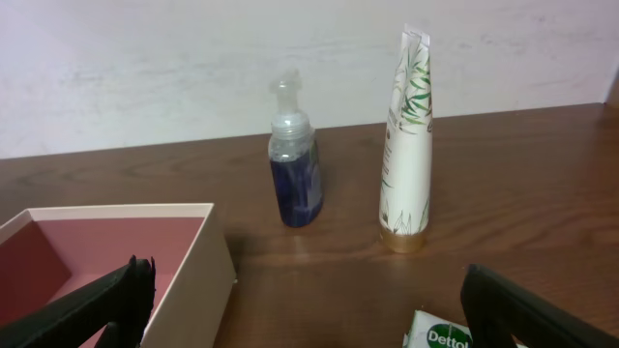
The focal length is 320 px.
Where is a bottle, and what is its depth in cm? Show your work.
Pixel: (293, 149)
Opposite edges: (269, 153), (316, 144)
Size in the image = √((316 − 269)² + (153 − 144)²) = 48 px
Physical size ≈ 5.3 cm
Depth = focal length × physical size / size in the image = 320 × 5.3 / 48 = 35.3 cm
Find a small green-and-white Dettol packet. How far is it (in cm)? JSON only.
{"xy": [435, 333], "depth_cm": 21.6}
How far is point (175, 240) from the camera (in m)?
0.276
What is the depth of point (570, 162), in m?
0.426
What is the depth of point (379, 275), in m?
0.300
